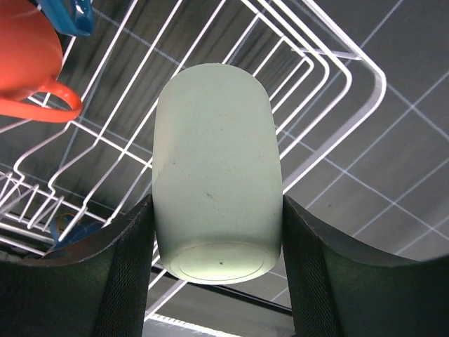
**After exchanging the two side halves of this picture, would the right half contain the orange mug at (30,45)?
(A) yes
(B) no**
(A) yes

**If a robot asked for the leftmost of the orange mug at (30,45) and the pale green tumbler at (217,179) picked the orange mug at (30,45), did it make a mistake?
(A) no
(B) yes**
(A) no

